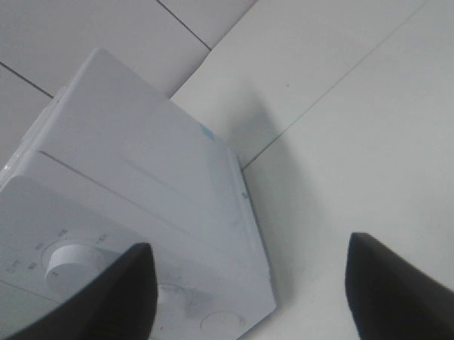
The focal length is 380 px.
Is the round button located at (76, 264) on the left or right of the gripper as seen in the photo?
Left.
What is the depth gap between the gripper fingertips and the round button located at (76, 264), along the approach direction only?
112 mm.
